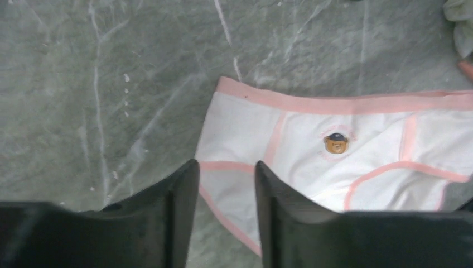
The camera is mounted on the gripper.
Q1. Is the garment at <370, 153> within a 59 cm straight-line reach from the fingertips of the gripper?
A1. yep

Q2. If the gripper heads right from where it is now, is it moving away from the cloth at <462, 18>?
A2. nope

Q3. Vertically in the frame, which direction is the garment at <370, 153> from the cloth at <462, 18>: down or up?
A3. down

